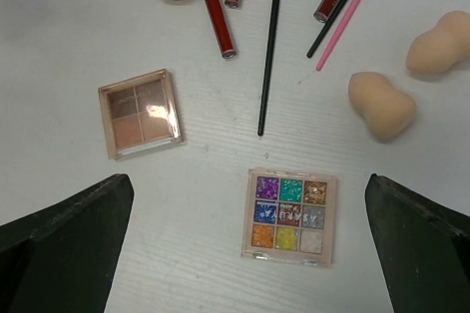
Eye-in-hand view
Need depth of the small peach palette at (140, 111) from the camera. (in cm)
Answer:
34.8 centimeters
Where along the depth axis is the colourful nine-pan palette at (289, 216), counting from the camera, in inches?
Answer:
12.2 inches
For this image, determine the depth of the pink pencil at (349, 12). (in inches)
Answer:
13.0 inches
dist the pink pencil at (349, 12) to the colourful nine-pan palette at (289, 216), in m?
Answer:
0.176 meters
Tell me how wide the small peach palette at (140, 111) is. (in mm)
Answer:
70 millimeters
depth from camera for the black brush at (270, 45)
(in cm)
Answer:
33.8 centimeters
